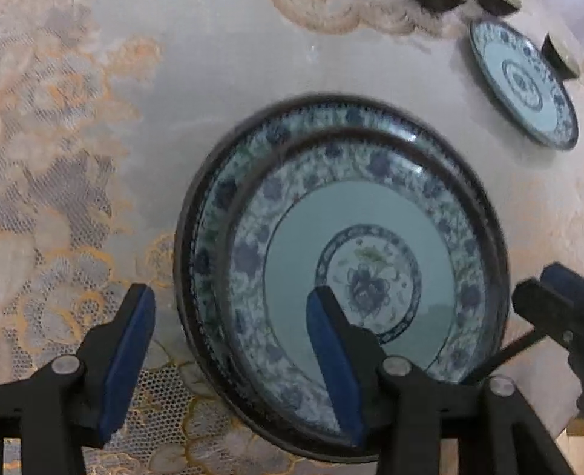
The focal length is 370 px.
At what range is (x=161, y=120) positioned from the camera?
17.3 cm

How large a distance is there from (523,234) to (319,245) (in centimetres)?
16.4

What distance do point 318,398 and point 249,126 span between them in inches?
4.78

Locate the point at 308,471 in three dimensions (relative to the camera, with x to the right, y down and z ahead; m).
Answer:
(0.012, 0.108, 0.148)

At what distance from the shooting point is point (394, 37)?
9.58 inches

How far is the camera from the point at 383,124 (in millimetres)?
187

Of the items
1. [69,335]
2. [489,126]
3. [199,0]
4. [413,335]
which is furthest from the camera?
[489,126]

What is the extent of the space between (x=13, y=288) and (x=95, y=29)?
16.0 centimetres

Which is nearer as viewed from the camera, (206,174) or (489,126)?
(206,174)

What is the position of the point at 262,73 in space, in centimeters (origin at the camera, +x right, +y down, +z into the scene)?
(-1.5, -9.4, 19.8)

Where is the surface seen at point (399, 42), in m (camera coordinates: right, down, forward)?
(0.087, -0.142, 0.243)

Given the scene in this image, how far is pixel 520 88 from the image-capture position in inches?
10.74

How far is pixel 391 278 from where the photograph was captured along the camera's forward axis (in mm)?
172

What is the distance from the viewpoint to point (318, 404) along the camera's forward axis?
138 mm

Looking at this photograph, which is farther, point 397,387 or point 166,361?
point 166,361

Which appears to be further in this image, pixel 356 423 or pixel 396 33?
pixel 396 33

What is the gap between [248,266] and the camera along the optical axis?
146 mm

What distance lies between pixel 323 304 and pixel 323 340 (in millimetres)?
11

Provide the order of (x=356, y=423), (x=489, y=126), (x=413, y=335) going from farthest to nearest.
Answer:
(x=489, y=126) → (x=413, y=335) → (x=356, y=423)

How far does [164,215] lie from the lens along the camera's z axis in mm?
160

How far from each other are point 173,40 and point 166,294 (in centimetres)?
14.7

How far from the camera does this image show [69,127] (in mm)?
157

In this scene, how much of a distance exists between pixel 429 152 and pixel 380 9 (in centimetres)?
14.7
